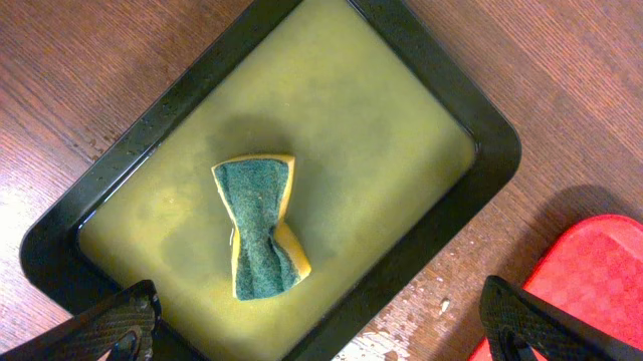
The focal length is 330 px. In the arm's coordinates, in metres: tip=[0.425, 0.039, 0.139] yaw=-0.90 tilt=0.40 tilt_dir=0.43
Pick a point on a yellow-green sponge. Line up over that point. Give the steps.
Yellow-green sponge: at (259, 226)
Where the gripper would land: (301, 214)
Offset right in the image ≈ -0.028 m
Offset up in the image ≈ -0.003 m
Image right, in the arm's axes = (cos(yaw), sin(yaw)) = (cos(-0.90), sin(-0.90)) = (0.622, -0.783)
Image up, in the arm's axes = (-sin(yaw), cos(yaw)) = (0.783, 0.622)
Move = offset right × image right + offset up × image up = -0.028 × (0.622, -0.783) + (-0.003) × (0.783, 0.622) = (-0.020, 0.020) m
Goal = tip + move = (0.425, 0.039) + (-0.020, 0.020) = (0.405, 0.059) m
Length of the move = √((-0.020)² + 0.020²) = 0.028 m
Lined up before the move (within 0.02 m)? 0.028 ≥ 0.02, so no
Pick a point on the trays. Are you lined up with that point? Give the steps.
Trays: at (404, 257)
Where the gripper would land: (301, 214)
Offset right in the image ≈ 0.071 m
Offset up in the image ≈ -0.027 m
Image right, in the arm's axes = (cos(yaw), sin(yaw)) = (cos(-0.90), sin(-0.90)) = (0.622, -0.783)
Image up, in the arm's axes = (-sin(yaw), cos(yaw)) = (0.783, 0.622)
Move = offset right × image right + offset up × image up = 0.071 × (0.622, -0.783) + (-0.027) × (0.783, 0.622) = (0.023, -0.072) m
Goal = tip + move = (0.425, 0.039) + (0.023, -0.072) = (0.448, -0.033) m
Length of the move = √(0.023² + (-0.072)²) = 0.076 m
Lined up (within 0.02 m)? 0.076 ≥ 0.02, so no
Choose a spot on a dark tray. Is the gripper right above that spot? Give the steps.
Dark tray: at (482, 130)
Where the gripper would land: (301, 214)
Offset right in the image ≈ 0.129 m
Offset up in the image ≈ 0.063 m
Image right, in the arm's axes = (cos(yaw), sin(yaw)) = (cos(-0.90), sin(-0.90)) = (0.622, -0.783)
Image up, in the arm's axes = (-sin(yaw), cos(yaw)) = (0.783, 0.622)
Move = offset right × image right + offset up × image up = 0.129 × (0.622, -0.783) + 0.063 × (0.783, 0.622) = (0.130, -0.062) m
Goal = tip + move = (0.425, 0.039) + (0.130, -0.062) = (0.555, -0.023) m
Length of the move = √(0.130² + (-0.062)²) = 0.144 m
Lined up (within 0.02 m)? 0.144 ≥ 0.02, so no
